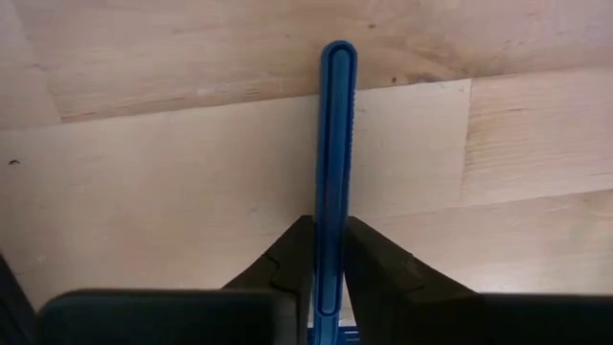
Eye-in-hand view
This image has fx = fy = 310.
Operator: I'd like the distance from the camera to pixel (94, 279). Tell me briefly.
Robot: About 11.2 cm.
Operator: Guess how far pixel (51, 198) is from the lens. Answer in a sentence.
Robot: I'd say 9.9 cm.
Operator: So how far away from us is pixel (34, 233) in this picture? Tell me briefly.
Robot: Close to 10.3 cm.
Operator: From where this photo was taken, how far away is pixel (280, 196)? Answer in a sentence.
Robot: I'd say 10.6 cm.
Operator: does pixel (259, 66) sit further than 7 cm away from the lens
Answer yes or no.
Robot: yes
Operator: How far away does pixel (554, 91) sit from the point where this was shot? Tell me briefly.
Robot: Maybe 9.9 cm.
